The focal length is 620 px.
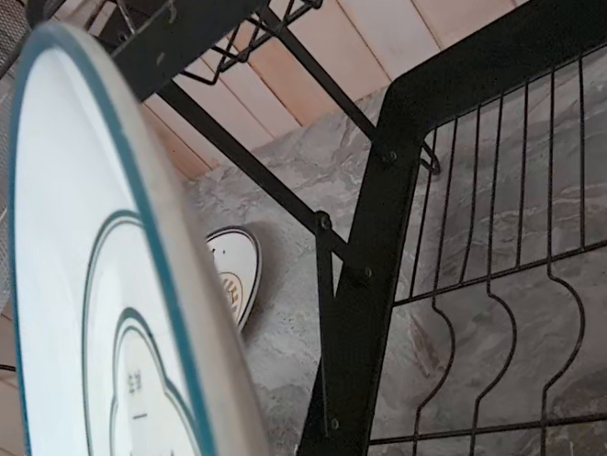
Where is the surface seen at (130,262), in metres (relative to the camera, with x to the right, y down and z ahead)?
(-0.039, 0.008, 0.139)

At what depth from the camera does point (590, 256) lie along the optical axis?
1.113ft

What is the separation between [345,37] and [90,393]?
1.706 feet

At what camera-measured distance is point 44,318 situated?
0.644ft

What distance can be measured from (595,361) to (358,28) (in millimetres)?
414

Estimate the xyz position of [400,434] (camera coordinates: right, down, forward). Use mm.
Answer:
(57, 116, 356)

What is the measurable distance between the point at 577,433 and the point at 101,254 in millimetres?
239

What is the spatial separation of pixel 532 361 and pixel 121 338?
24.3 centimetres

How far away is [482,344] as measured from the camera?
0.354 m

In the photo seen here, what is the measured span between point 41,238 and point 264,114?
58.6cm

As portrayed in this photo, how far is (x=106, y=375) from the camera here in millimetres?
166

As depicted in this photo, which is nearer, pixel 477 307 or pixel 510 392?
pixel 510 392

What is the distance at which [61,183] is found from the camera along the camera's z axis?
0.531ft

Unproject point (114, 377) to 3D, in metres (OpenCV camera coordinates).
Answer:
(-0.051, 0.038, 0.162)

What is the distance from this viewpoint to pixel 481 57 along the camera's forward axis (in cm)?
41.4

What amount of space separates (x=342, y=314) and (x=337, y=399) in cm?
4.8

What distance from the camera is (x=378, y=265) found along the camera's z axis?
38.5cm

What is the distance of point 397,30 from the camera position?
0.608 meters

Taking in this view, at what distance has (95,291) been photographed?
6.45 inches
